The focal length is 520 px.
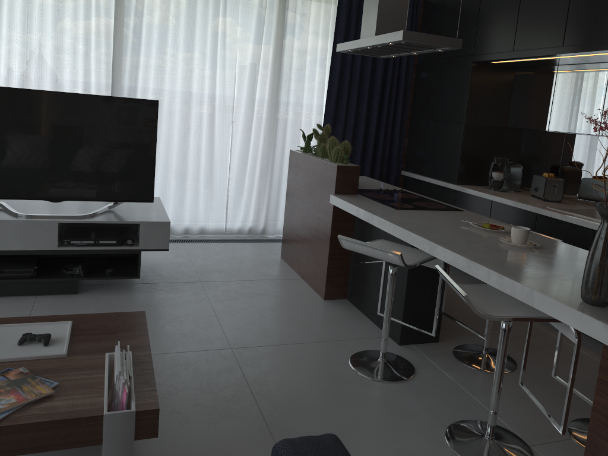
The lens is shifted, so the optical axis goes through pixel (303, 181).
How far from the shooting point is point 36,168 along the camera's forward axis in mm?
3340

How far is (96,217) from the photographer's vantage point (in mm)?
3405

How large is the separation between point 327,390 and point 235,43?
11.3 ft

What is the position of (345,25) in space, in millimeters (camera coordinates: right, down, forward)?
(409, -1545, 5194)

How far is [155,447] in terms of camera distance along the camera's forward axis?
6.53 feet

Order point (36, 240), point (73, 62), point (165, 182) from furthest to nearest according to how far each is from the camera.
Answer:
1. point (165, 182)
2. point (73, 62)
3. point (36, 240)

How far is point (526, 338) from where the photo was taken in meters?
2.32

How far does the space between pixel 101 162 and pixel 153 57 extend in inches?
64.6

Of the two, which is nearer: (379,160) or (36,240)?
(36,240)

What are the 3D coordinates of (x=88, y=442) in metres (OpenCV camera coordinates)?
(-0.66, 0.80, 1.60)

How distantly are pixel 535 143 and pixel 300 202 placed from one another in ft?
7.49

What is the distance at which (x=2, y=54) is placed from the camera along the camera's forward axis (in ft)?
14.3

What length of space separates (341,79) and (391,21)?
1.52 m

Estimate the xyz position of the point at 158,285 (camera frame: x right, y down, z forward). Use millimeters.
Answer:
(-1022, 737, 3691)

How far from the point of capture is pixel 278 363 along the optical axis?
2.73 m

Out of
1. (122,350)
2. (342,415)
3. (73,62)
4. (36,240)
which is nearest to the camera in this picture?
(122,350)

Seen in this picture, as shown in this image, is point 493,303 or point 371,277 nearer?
point 493,303

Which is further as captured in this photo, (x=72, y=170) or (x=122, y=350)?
(x=72, y=170)

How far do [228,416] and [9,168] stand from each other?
7.03ft

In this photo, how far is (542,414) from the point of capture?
247 cm

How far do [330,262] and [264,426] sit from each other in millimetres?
1592

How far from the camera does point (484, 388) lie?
267 cm

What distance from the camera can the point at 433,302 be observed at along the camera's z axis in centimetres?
311
